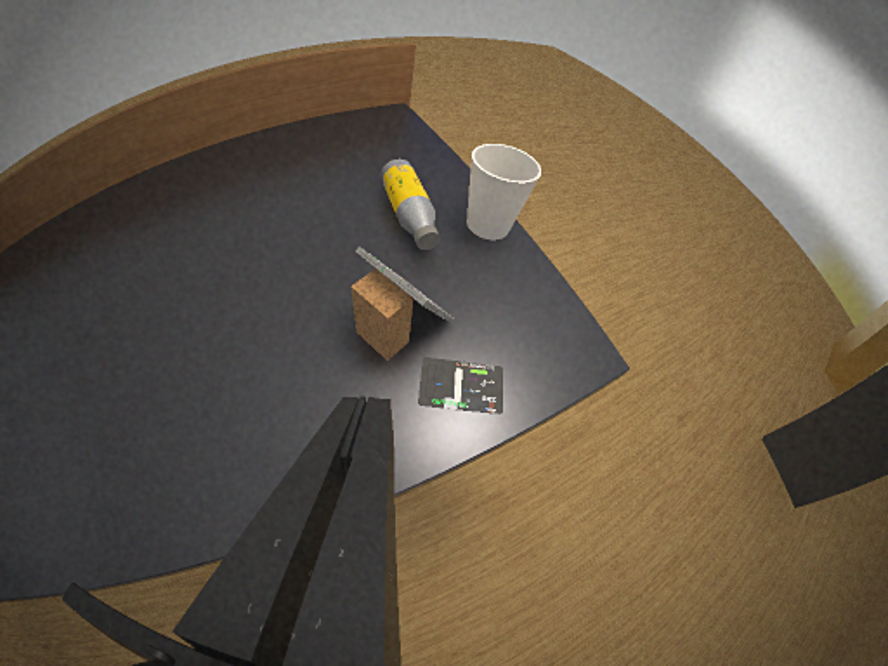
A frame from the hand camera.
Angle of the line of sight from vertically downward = 32 deg
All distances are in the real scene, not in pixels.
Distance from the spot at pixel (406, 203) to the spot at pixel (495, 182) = 0.115 metres
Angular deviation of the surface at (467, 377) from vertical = 90 deg
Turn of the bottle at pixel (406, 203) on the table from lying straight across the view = 70 deg
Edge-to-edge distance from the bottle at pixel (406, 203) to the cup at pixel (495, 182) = 0.047 metres
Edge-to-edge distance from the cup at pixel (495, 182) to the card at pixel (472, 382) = 0.190 metres
